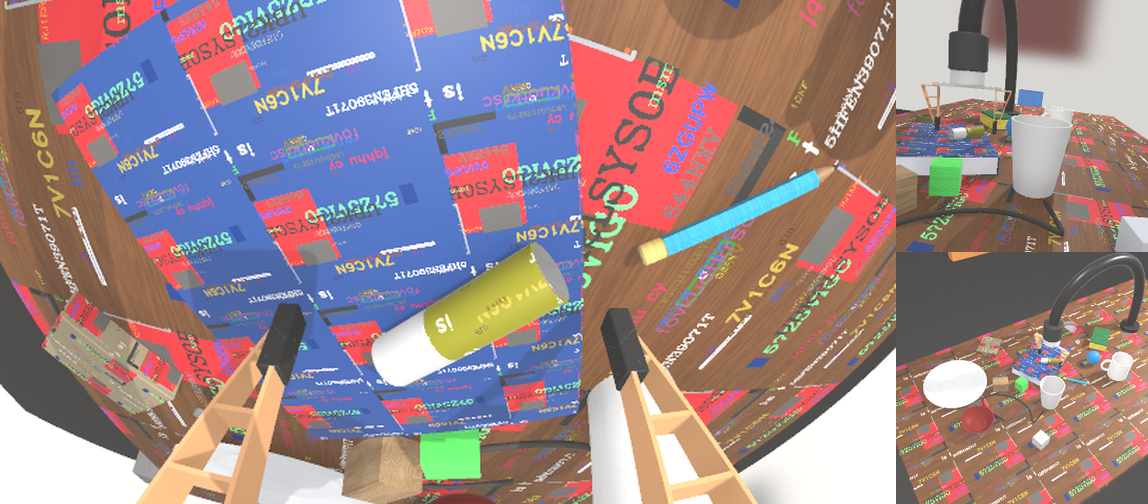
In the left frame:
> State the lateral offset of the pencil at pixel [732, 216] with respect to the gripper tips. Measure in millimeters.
From here, 121 mm to the right.
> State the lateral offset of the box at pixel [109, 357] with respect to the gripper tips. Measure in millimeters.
From here, 220 mm to the left.
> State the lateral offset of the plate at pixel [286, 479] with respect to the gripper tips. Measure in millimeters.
From here, 177 mm to the left.
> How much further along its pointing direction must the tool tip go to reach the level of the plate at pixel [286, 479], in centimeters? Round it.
Roughly 4 cm ahead of the tips.
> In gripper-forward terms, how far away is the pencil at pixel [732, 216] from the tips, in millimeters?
39 mm ahead.
